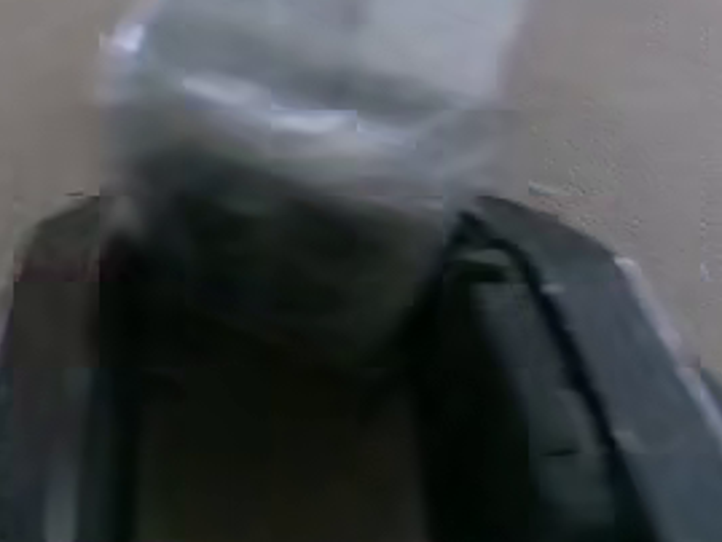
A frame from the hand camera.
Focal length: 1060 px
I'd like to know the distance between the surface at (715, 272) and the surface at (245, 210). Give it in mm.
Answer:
51
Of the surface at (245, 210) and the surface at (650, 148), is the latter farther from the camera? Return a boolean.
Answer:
True
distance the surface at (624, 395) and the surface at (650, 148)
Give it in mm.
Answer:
48
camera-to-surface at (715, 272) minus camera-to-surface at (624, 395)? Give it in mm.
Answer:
39
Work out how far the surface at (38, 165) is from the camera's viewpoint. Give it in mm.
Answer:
100
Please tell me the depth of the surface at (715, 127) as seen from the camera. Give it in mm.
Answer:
114
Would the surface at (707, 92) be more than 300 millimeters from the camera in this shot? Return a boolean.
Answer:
False
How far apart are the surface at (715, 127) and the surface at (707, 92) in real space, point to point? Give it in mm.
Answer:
4
